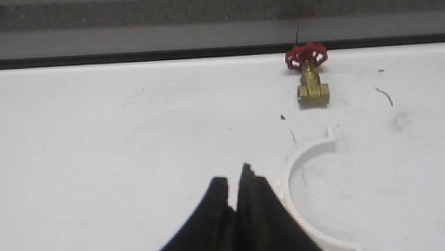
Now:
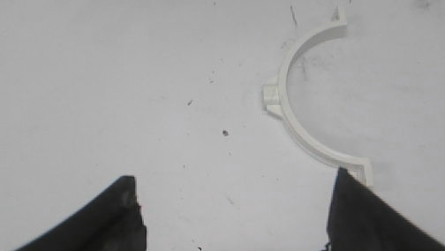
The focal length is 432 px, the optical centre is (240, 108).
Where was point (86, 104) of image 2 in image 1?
[126, 204]
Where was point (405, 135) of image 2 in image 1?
[391, 228]
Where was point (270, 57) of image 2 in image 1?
[276, 166]
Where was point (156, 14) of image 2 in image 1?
[186, 136]
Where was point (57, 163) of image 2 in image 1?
out of view
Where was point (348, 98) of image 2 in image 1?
[340, 198]
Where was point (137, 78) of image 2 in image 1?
[168, 183]
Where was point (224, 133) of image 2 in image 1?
hidden
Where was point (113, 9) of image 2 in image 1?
[152, 133]
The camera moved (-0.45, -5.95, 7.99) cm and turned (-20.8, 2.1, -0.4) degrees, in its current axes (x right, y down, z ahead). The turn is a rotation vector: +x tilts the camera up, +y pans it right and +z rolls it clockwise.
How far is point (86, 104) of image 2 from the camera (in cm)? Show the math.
Match in image 1: (126, 204)
Lens distortion: small
Without the rotation = (126, 204) rotated by (20.8, -2.1, 0.4) degrees = (110, 44)
Disparity in y = 44 - 104 = -60 px
Pixels from centre = 44 - 108 = -64 px
Depth = (focal length × move down - pixels from centre × move ahead) / disparity = (432 × (-5.95) - (-64) × 7.99) / (-60) = (-2570.4 - (-511.36)) / (-60) = -2059.04 / (-60) = 34.3 cm
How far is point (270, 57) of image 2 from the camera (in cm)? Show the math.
Match in image 1: (276, 166)
Lens distortion: small
Without the rotation = (276, 166) rotated by (20.8, -2.1, 0.4) degrees = (261, 7)
Disparity in y = 7 - 57 = -50 px
Pixels from centre = 7 - 108 = -101 px
Depth = (focal length × move down - pixels from centre × move ahead) / disparity = (432 × (-5.95) - (-101) × 7.99) / (-50) = (-2570.4 - (-806.99)) / (-50) = -1763.41 / (-50) = 35.3 cm
